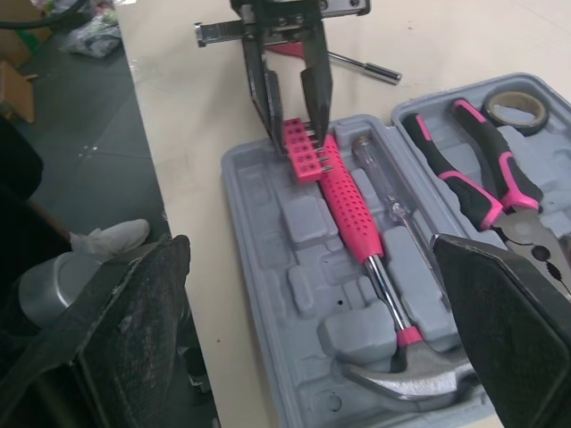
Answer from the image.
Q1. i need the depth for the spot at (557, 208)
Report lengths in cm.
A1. 21.3

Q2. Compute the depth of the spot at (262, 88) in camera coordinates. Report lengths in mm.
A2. 206

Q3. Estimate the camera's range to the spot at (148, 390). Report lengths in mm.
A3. 67

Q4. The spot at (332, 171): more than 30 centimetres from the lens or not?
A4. no

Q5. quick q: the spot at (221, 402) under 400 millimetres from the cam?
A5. yes

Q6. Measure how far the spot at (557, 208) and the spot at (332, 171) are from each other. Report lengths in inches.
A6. 5.5

